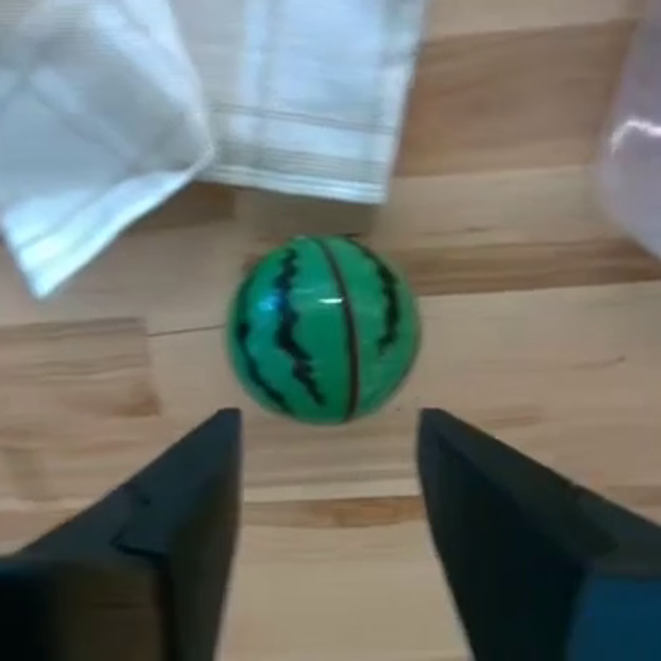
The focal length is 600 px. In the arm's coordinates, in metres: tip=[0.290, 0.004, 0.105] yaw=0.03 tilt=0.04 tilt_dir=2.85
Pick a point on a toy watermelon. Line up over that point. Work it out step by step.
Toy watermelon: pixel (322, 333)
Going straight down, the gripper lands at: (331, 330)
Offset right in the picture ~ -0.003 m
Offset up in the picture ~ -0.001 m
Picture right, in the arm's axes = (cos(yaw), sin(yaw)) = (cos(0.03), sin(0.03)) = (1.000, 0.030)
Picture up, in the arm's axes = (-sin(yaw), cos(yaw)) = (-0.030, 1.000)
Move = offset right * picture right + offset up * picture up = -0.003 * (1.000, 0.030) + (-0.001) * (-0.030, 1.000) = (-0.003, -0.001) m
Target = tip + move = (0.290, 0.004) + (-0.003, -0.001) = (0.287, 0.003) m
Length of the move = sqrt((-0.003)**2 + (-0.001)**2) = 0.003 m
Lined up before the move (within 0.02 m)? 0.003 < 0.02, so yes
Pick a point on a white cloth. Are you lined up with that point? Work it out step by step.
White cloth: pixel (59, 103)
Going straight down, the gripper lands at: (331, 330)
Offset right in the picture ~ -0.079 m
Offset up in the picture ~ 0.061 m
Picture right, in the arm's axes = (cos(yaw), sin(yaw)) = (cos(0.03), sin(0.03)) = (1.000, 0.030)
Picture up, in the arm's axes = (-sin(yaw), cos(yaw)) = (-0.030, 1.000)
Move = offset right * picture right + offset up * picture up = -0.079 * (1.000, 0.030) + 0.061 * (-0.030, 1.000) = (-0.081, 0.059) m
Target = tip + move = (0.290, 0.004) + (-0.081, 0.059) = (0.209, 0.063) m
Length of the move = sqrt((-0.081)**2 + 0.059**2) = 0.100 m
Lined up (within 0.02 m)? 0.100 >= 0.02, so no
